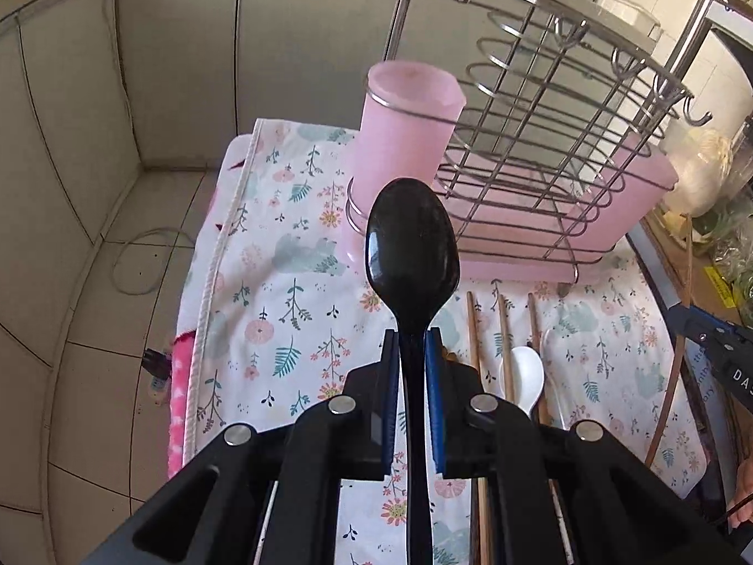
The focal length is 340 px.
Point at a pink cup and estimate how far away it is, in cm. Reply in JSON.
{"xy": [408, 134], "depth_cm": 18.6}
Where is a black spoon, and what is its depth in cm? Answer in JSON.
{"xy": [412, 239], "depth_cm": 12.6}
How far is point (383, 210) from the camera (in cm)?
13.0
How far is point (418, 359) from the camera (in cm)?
11.6
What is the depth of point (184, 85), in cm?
69.1
